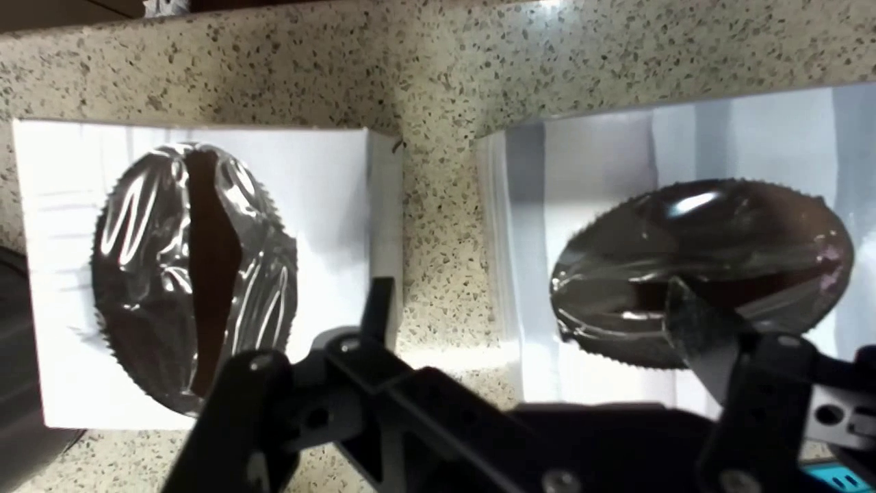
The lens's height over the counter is 294 millimeters.
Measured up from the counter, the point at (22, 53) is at 0 millimeters.
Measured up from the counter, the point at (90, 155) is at 134 millimeters.
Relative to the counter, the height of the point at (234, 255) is 135 millimeters.
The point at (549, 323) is 134 millimeters above the counter.
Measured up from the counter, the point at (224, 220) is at 135 millimeters.
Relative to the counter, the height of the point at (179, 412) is 137 millimeters.
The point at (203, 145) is 133 millimeters above the counter.
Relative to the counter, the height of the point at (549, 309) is 134 millimeters.
